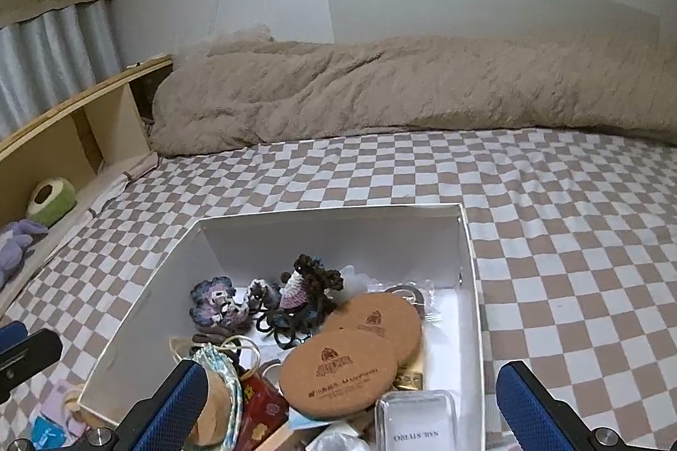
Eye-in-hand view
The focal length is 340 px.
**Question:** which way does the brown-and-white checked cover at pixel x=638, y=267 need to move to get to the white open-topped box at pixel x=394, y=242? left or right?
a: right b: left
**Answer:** b

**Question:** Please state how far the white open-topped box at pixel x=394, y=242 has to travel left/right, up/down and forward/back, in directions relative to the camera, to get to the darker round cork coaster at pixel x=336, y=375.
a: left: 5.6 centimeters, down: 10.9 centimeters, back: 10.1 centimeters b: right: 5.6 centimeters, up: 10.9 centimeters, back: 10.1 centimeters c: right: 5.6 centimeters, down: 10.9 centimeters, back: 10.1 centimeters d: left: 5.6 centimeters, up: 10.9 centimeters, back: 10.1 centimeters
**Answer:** a

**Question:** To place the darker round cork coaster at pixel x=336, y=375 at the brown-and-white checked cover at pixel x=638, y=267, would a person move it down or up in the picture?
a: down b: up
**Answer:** b

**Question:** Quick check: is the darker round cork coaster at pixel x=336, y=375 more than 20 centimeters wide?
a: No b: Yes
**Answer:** a

